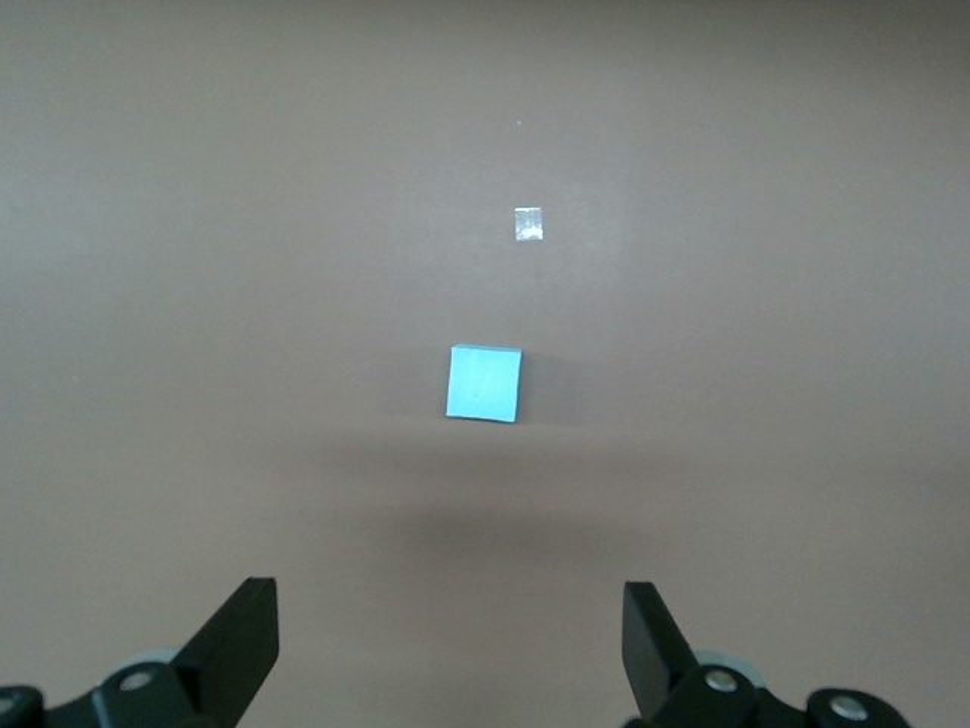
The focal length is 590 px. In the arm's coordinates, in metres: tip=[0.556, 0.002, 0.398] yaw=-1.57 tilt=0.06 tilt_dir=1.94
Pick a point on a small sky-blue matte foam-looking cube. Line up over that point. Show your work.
Small sky-blue matte foam-looking cube: pixel (482, 379)
Where the gripper would land: (502, 396)
Error right in the picture ~ -0.017 m
Error up in the picture ~ 0.015 m
Picture right, in the arm's axes = (cos(yaw), sin(yaw)) = (cos(-1.57), sin(-1.57)) = (0.001, -1.000)
Picture up, in the arm's axes = (-sin(yaw), cos(yaw)) = (1.000, 0.001)
Move = error right * picture right + error up * picture up = -0.017 * (0.001, -1.000) + 0.015 * (1.000, 0.001) = (0.015, 0.017) m
Target = tip + move = (0.556, 0.002) + (0.015, 0.017) = (0.571, 0.019) m
Length of the move = sqrt(0.015**2 + 0.017**2) = 0.023 m
Already lined up (within 0.02 m)? 0.023 >= 0.02, so no
